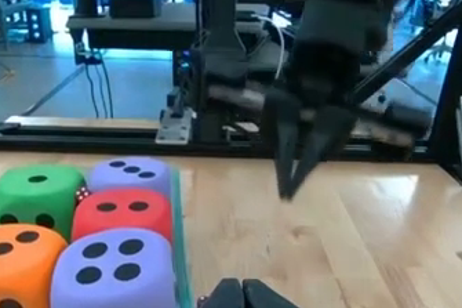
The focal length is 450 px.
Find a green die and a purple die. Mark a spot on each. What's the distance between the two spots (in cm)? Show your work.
Green die: pixel (33, 191), depth ≈ 40.3 cm
Purple die: pixel (134, 170), depth ≈ 45.0 cm
Difference across the image ≈ 8.7 cm
Depth difference = 45.0 − 40.3 = 4.7 cm
Distance = √(difference across the image² + depth difference²) = √(8.7² + 4.7²) = 9.9 cm
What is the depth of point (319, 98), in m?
0.346
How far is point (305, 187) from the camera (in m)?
0.611
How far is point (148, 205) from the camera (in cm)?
37.9
